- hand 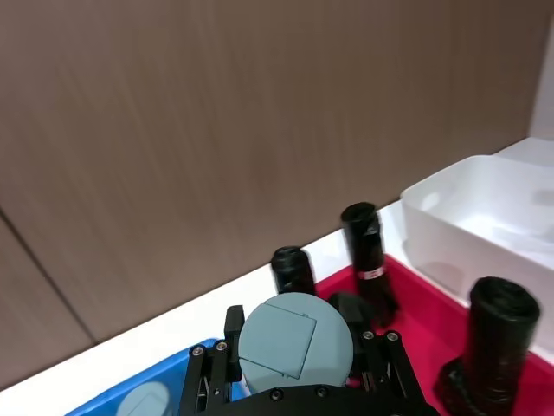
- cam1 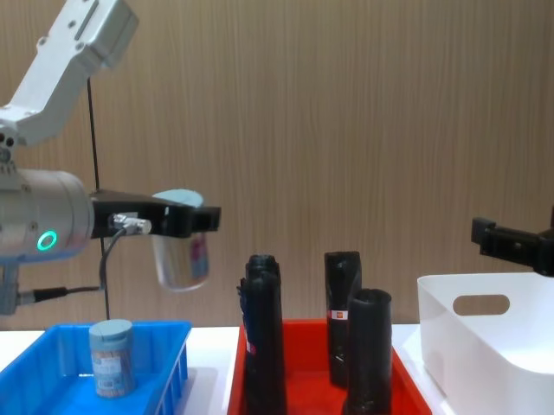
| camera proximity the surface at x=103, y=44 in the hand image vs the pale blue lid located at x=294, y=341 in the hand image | The pale blue lid located at x=294, y=341 in the hand image |
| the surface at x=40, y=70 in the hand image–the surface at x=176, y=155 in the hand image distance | 167 mm |
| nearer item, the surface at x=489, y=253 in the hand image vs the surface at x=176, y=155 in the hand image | The surface at x=489, y=253 in the hand image |
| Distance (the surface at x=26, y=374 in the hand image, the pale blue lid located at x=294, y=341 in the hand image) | 491 mm |
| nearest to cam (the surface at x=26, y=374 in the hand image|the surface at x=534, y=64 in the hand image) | The surface at x=26, y=374 in the hand image |
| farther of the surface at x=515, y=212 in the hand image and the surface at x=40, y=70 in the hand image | The surface at x=515, y=212 in the hand image |
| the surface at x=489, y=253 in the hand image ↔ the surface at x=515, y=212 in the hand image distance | 208 mm |
